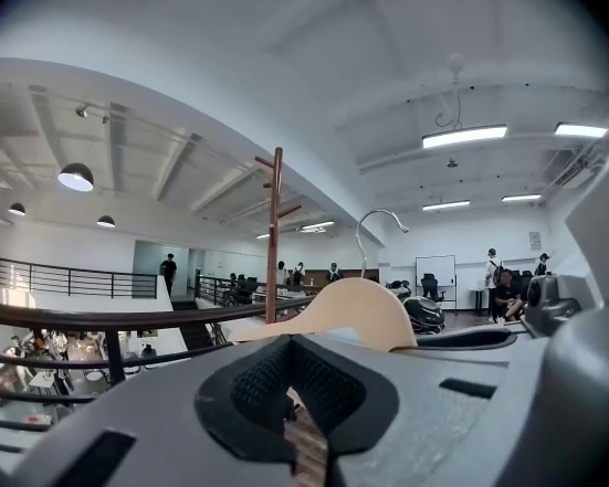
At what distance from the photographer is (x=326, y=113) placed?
2.24 metres

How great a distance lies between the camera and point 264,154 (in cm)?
126.1

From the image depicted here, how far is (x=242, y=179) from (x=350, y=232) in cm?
396.3

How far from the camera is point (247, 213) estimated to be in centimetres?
562.2

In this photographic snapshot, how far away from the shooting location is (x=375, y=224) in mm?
4175

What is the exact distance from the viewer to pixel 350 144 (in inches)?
114.33

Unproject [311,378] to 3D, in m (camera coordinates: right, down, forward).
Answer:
(0.005, 0.074, 0.076)

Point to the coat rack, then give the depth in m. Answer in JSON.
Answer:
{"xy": [273, 239], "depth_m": 0.562}

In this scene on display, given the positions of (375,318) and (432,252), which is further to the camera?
(432,252)

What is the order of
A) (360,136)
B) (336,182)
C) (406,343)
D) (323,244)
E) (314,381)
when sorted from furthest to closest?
(323,244) → (360,136) → (336,182) → (406,343) → (314,381)

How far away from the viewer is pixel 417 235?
4903mm

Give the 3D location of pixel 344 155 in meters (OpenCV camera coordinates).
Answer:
(0.736, -1.605, 2.852)

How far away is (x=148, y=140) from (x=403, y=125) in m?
4.75

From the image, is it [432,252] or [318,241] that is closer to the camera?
[432,252]

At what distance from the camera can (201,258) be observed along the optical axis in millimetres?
5704

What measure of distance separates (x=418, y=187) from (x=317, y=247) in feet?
12.58

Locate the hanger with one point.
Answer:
(359, 309)

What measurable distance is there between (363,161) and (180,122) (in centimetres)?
344.4

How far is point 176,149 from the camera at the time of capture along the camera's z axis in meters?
2.63
